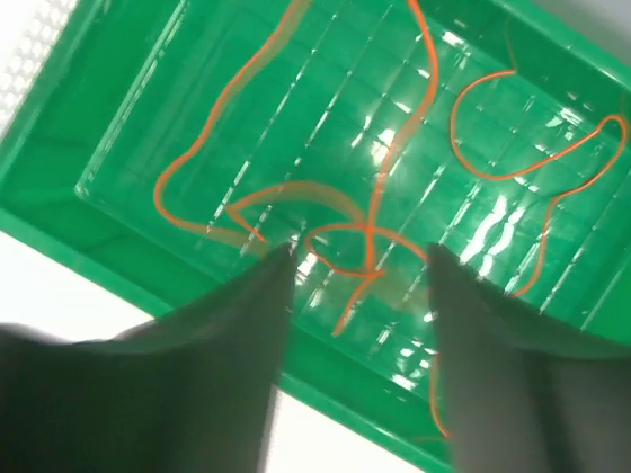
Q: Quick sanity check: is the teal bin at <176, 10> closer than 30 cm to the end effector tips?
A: Yes.
